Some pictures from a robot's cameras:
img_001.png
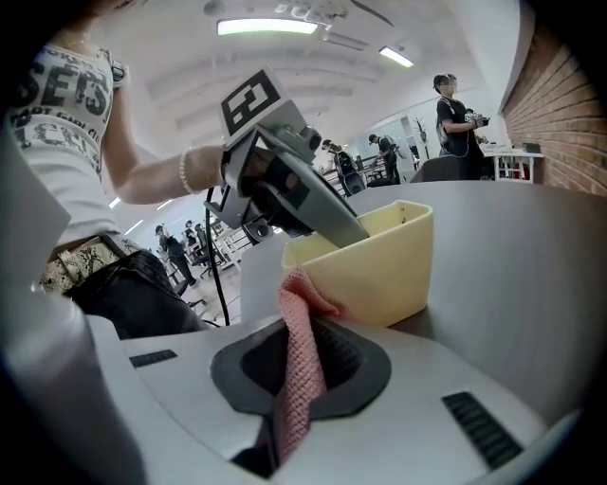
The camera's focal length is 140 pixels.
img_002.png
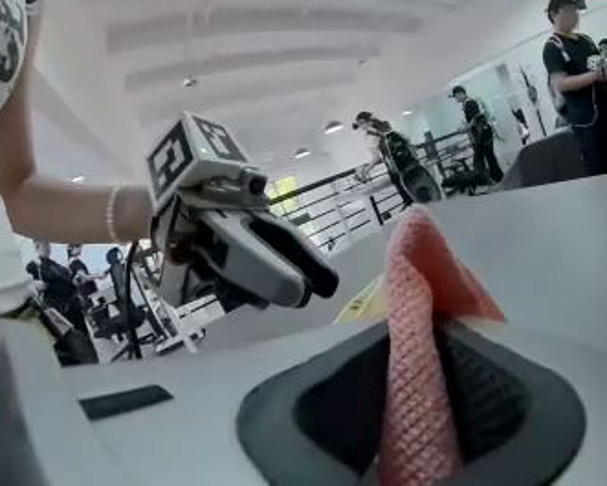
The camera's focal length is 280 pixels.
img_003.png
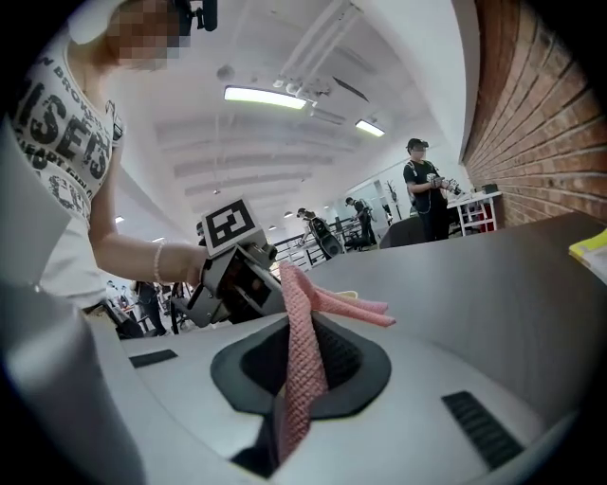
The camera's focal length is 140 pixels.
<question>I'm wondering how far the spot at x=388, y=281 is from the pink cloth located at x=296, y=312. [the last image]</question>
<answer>0.386 m</answer>
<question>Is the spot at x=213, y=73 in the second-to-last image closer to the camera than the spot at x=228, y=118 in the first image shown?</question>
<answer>no</answer>
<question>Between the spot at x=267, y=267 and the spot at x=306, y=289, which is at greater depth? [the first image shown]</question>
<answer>the spot at x=267, y=267</answer>
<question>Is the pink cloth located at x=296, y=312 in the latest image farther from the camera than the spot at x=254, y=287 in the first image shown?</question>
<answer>no</answer>
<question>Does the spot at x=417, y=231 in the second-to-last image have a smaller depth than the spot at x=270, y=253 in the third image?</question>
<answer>yes</answer>
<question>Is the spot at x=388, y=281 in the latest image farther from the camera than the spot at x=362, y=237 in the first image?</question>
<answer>yes</answer>
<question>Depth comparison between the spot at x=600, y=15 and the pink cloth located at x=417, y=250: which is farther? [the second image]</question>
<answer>the spot at x=600, y=15</answer>
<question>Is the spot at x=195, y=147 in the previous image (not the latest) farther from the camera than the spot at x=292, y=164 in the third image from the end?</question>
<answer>yes</answer>
